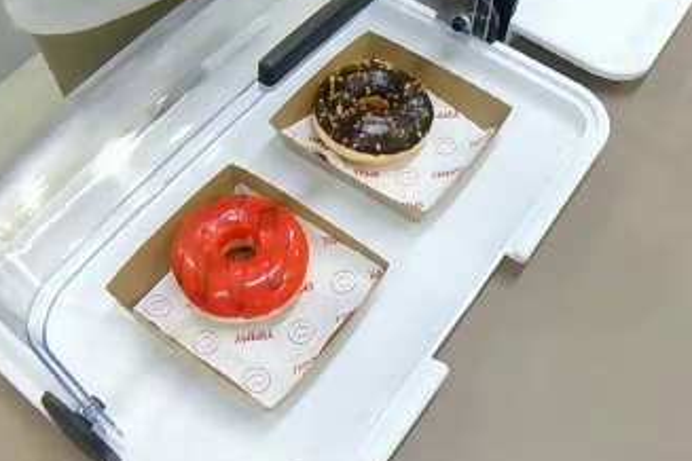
Input: To bring the red-glazed donut @ <240, 250> to the chocolate donut @ <373, 111>, should the robot move it toward the left or the right side of the image?
Output: right
Input: The white tray @ <197, 445> is fixed in place; which horizontal direction should the chocolate donut @ <373, 111> be shifted to reach it?
Output: left
Input: Does the chocolate donut @ <373, 111> come in wider than 12 cm? (Y/N)
Output: N
Input: Can you tell me if the red-glazed donut @ <240, 250> is narrow enough for a gripper that opens to 6 cm? (Y/N)
Output: N
Input: For moving the red-glazed donut @ <240, 250> to the chocolate donut @ <373, 111>, state the direction in the image: up or down.
Output: up
